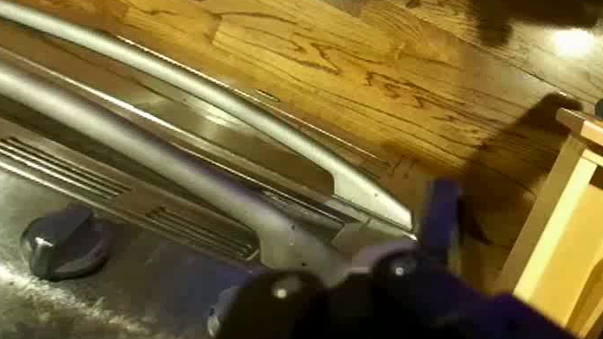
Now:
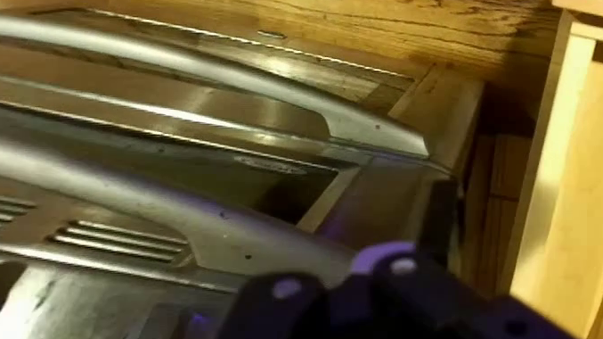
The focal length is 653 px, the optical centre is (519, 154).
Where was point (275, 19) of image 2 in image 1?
[270, 82]
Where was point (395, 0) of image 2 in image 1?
[384, 93]
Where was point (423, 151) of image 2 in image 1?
[408, 223]
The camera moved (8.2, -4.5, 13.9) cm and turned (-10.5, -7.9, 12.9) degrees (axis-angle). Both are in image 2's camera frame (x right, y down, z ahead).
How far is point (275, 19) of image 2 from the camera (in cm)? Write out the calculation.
Same point in image 1: (270, 82)
Lens distortion: small
Corrected for the turn = (270, 82) rotated by (10.5, 7.9, -12.9) degrees = (340, 11)
Parallax in x = 340 - 275 = 65 px
Pixels from centre = 340 - 519 = -179 px
Depth = (focal length * move right - pixels from centre * move ahead) / parallax = (653 * 8.2 - (-179) * 13.9) / 65 = (5354.6 - (-2488.1)) / 65 = 7842.7 / 65 = 120.7 cm
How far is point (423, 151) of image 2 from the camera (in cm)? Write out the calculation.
Same point in image 1: (408, 223)
Lens distortion: small
Corrected for the turn = (408, 223) rotated by (10.5, 7.9, -12.9) degrees = (503, 116)
Parallax in x = 503 - 423 = 80 px
Pixels from centre = 503 - 519 = -16 px
Depth = (focal length * move right - pixels from centre * move ahead) / parallax = (653 * 8.2 - (-16) * 13.9) / 80 = (5354.6 - (-222.4)) / 80 = 5577 / 80 = 69.7 cm
